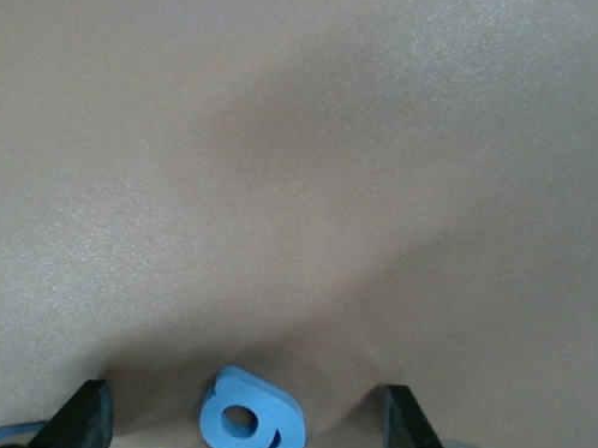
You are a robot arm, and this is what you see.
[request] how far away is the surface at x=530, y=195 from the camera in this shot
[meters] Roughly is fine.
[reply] 0.14 metres
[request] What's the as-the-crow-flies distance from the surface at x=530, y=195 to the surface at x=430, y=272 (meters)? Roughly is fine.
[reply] 0.04 metres
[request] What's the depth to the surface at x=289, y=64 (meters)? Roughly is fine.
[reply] 0.14 metres
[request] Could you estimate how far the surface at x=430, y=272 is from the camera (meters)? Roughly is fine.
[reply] 0.14 metres
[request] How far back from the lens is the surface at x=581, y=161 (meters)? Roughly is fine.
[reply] 0.14 metres
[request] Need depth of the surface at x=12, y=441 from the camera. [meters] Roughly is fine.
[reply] 0.14 metres
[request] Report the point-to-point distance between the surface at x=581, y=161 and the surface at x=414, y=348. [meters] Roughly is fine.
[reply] 0.08 metres
